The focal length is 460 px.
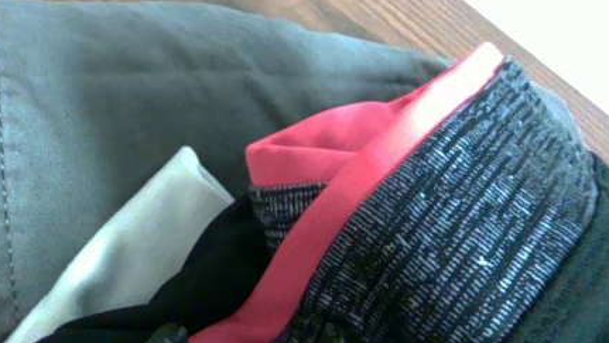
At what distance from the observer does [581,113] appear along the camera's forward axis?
0.323 metres

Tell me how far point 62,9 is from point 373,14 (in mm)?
165

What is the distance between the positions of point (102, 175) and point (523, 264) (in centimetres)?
14.6

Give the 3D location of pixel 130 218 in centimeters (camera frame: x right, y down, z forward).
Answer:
(-6.5, 1.7, 16.5)

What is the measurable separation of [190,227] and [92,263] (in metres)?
0.037

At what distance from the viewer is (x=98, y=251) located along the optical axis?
0.510 ft

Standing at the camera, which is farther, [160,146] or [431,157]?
[160,146]

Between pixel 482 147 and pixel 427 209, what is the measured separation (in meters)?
0.022

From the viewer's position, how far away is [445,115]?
10.8 centimetres

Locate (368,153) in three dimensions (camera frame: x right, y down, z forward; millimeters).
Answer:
(13, -4, 101)

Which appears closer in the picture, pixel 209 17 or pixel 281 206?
pixel 281 206

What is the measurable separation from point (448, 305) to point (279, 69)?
0.521 ft

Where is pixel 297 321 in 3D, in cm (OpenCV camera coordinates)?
(-0.2, 3.1, 9.4)

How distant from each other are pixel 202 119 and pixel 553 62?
24.7 centimetres

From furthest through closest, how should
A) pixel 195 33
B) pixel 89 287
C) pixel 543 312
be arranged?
pixel 195 33 → pixel 89 287 → pixel 543 312

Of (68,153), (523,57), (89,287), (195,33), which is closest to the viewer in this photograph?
(89,287)

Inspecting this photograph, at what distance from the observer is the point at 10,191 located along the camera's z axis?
0.154 meters

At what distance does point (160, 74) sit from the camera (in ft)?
0.646

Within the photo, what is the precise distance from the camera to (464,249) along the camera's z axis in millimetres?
97

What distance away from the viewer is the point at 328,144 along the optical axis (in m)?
0.110

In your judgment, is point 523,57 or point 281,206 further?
point 523,57

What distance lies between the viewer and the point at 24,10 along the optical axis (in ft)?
0.580

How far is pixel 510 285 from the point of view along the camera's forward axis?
0.318 feet
